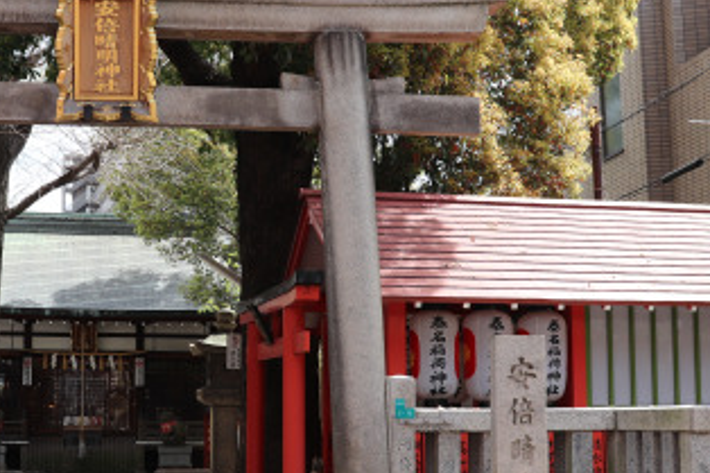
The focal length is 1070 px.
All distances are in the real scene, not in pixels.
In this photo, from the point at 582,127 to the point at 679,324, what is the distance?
3.54 meters

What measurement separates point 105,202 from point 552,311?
126ft

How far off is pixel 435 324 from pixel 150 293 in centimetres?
1714

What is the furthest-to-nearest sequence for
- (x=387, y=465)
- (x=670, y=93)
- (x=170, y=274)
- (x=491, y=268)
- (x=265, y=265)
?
(x=170, y=274) → (x=670, y=93) → (x=265, y=265) → (x=491, y=268) → (x=387, y=465)

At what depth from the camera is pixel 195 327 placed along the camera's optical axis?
2648 cm

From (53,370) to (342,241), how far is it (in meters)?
19.3

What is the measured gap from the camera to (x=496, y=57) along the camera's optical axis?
41.2 feet

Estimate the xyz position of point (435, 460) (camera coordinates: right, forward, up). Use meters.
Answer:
(0.58, 7.83, -1.62)

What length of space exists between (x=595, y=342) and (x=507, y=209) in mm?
1737

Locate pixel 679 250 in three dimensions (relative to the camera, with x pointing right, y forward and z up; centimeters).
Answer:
(329, 1144, -15)

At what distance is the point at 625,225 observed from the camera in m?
11.7

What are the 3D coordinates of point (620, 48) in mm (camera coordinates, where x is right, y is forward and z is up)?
(3573, 15249, 2538)

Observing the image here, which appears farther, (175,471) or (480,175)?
(175,471)

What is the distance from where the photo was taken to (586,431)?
26.3 ft

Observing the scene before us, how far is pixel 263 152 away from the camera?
12.5 m

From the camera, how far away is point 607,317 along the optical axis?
10669 millimetres

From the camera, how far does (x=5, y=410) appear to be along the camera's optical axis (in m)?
25.0

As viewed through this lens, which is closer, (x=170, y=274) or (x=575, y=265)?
(x=575, y=265)

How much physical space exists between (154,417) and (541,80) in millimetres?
15964

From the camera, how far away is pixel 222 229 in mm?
25538

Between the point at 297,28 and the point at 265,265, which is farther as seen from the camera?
the point at 265,265

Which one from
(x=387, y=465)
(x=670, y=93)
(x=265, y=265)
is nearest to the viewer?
(x=387, y=465)

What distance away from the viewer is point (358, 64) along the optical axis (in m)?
8.31
